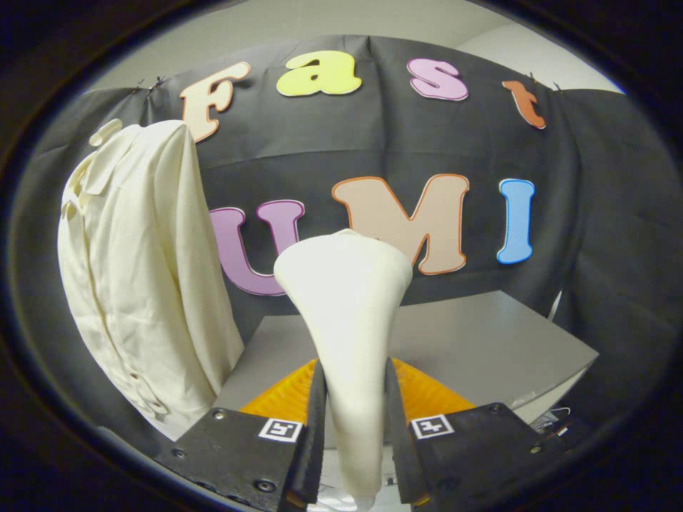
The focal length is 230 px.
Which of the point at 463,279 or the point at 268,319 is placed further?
the point at 463,279

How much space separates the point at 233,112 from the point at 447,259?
77.6cm

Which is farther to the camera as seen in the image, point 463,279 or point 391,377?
point 463,279

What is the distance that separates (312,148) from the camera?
0.499 metres

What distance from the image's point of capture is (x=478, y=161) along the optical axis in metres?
0.485

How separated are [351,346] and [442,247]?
503mm

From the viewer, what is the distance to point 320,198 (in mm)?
530

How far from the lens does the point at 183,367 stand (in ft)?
0.658

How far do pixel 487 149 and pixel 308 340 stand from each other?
701mm

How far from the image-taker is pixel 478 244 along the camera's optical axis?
1.783 feet

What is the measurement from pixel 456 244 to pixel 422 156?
27.4cm

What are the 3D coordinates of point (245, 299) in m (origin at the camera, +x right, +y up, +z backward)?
(-0.287, -0.143, -0.627)

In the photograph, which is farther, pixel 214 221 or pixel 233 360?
pixel 214 221

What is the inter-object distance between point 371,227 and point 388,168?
172mm

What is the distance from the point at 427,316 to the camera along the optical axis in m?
0.413

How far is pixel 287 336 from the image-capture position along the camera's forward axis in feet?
1.342

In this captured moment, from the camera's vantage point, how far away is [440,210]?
52.5 centimetres

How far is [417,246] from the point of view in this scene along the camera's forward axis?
1.811 feet

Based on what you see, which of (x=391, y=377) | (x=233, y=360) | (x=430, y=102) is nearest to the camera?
(x=391, y=377)

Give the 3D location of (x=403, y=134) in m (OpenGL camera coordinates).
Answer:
(0.148, 0.354, -0.483)

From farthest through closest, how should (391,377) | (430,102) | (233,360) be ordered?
(430,102), (233,360), (391,377)

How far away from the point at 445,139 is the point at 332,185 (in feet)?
1.088

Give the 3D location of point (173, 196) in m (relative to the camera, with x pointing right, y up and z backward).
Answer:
(-0.209, 0.085, -0.217)
